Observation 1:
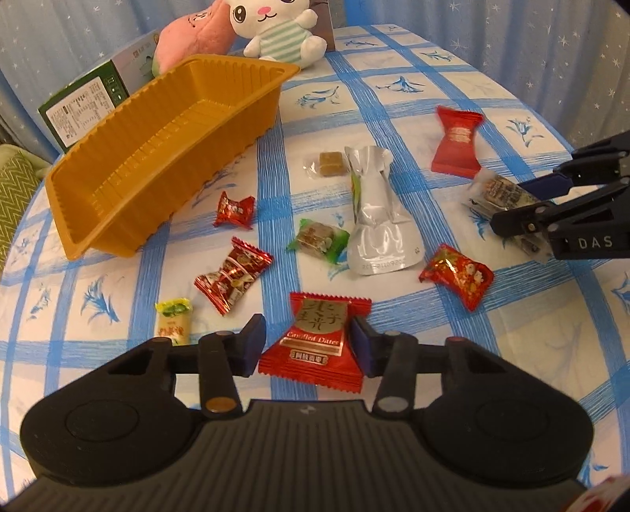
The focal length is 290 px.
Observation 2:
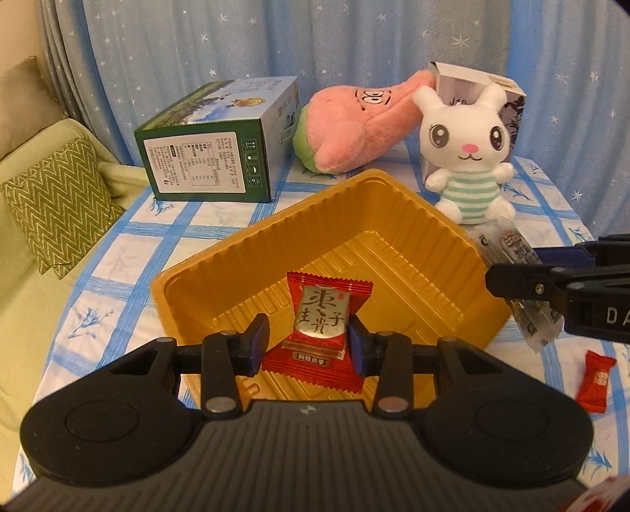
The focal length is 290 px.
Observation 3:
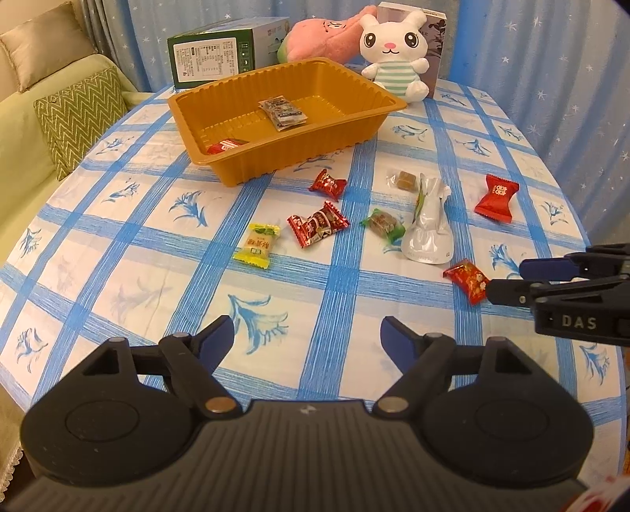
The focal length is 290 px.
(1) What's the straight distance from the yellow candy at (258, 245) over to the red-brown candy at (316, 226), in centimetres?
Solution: 5.7
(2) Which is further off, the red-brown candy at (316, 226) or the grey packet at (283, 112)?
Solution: grey packet
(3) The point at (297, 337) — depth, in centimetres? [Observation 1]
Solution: 14.0
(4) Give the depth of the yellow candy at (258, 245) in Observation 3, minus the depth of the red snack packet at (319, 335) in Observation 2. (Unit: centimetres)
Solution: 13.2
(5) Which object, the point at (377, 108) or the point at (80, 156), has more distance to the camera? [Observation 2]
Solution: point at (80, 156)
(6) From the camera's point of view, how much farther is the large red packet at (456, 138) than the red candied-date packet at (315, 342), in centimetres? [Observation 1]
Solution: 8.5
